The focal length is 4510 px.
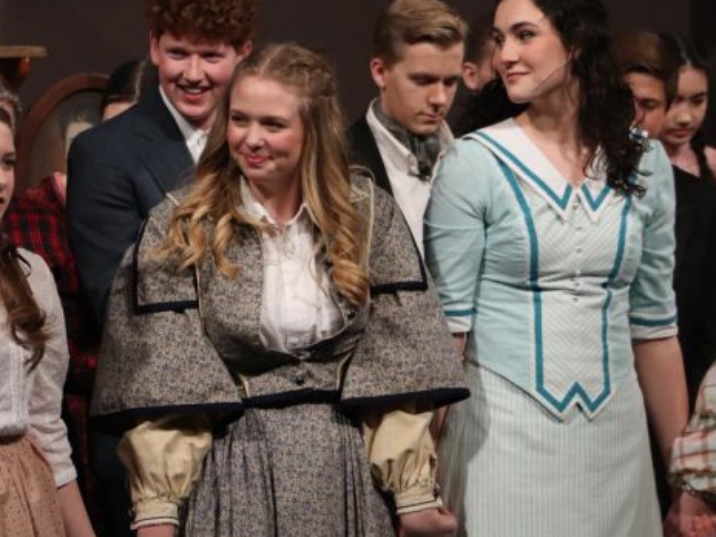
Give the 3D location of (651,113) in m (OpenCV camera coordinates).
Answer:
(0.68, -0.36, 10.43)

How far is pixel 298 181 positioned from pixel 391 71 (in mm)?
2203

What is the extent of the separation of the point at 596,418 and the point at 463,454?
0.84 ft

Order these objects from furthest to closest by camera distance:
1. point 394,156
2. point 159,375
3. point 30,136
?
point 30,136 > point 394,156 > point 159,375

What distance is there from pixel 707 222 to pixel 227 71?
1.68 m

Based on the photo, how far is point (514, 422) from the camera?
27.4 feet

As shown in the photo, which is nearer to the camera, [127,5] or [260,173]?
[260,173]

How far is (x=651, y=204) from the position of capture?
8.61 metres

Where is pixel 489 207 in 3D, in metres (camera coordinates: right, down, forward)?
(0.24, -0.11, 8.33)

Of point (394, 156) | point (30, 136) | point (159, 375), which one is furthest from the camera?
point (30, 136)

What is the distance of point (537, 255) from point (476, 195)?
0.52 ft

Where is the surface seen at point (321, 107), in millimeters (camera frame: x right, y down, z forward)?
(-64, -283, 7926)

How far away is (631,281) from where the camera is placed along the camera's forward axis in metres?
8.67

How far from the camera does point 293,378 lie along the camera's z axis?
25.8ft

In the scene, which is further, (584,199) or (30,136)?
(30,136)

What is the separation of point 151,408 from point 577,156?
3.97 feet

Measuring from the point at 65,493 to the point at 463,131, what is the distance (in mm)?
1393

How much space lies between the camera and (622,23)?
15673 millimetres

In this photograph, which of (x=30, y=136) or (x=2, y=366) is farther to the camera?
(x=30, y=136)

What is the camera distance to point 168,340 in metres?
7.73

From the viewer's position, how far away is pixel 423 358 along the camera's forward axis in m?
7.91

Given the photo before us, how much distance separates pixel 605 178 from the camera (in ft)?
27.7

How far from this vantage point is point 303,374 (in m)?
7.87
